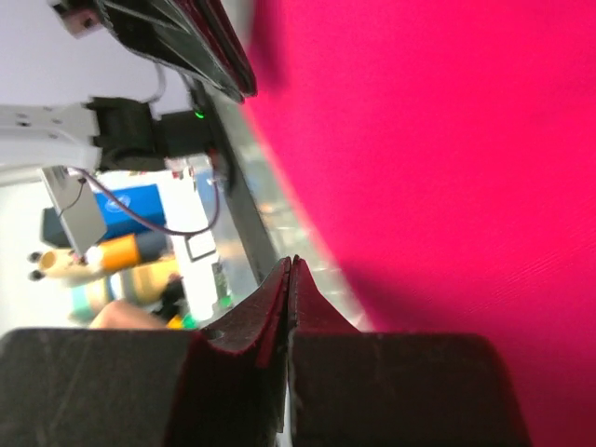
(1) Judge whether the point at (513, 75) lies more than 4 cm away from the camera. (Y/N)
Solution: Y
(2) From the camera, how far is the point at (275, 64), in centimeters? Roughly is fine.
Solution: 19
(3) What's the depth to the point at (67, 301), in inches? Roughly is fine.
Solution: 115
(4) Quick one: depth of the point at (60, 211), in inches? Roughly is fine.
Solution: 39
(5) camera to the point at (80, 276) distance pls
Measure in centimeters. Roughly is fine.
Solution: 300
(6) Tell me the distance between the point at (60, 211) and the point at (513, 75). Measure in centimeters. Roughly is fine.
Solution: 115
